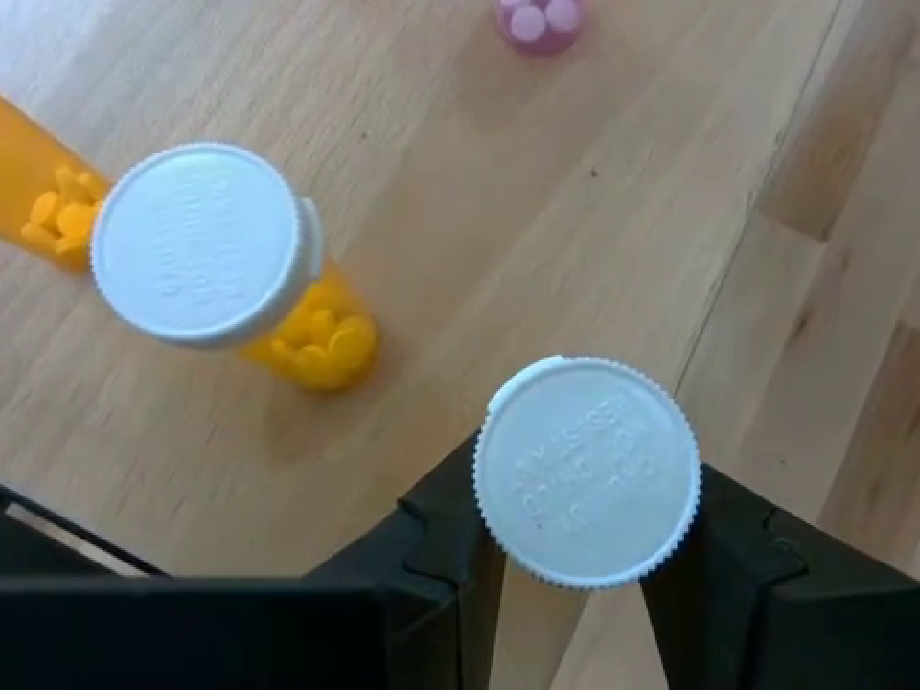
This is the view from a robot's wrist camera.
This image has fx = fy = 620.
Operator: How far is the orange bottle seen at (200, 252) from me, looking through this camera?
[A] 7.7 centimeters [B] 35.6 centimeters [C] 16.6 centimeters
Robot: A
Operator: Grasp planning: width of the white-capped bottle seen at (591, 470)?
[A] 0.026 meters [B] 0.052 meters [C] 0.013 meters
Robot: A
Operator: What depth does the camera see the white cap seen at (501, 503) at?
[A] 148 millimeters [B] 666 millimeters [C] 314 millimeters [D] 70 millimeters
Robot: D
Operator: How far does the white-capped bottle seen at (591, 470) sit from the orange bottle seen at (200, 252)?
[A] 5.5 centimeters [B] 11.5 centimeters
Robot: A
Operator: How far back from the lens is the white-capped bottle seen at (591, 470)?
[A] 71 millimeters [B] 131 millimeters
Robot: A
